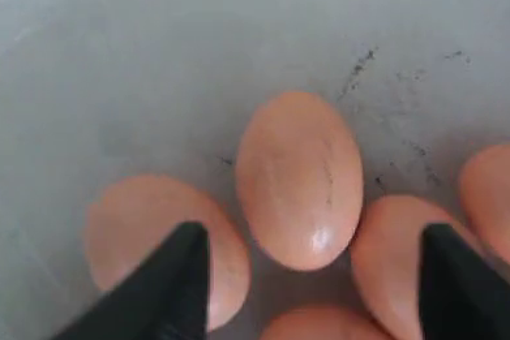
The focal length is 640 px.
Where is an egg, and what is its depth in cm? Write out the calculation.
Position in the image: (300, 181)
Edge pixels: (298, 93), (298, 270)
Span in the image = 270 - 93 = 177 px
Actual span ~ 5.6 cm
Distance from the camera = focal length * actual span / span in the image = 640 * 5.6 / 177 = 20.2 cm
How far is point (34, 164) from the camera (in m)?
0.228
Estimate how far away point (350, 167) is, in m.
0.205
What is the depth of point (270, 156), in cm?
19.9
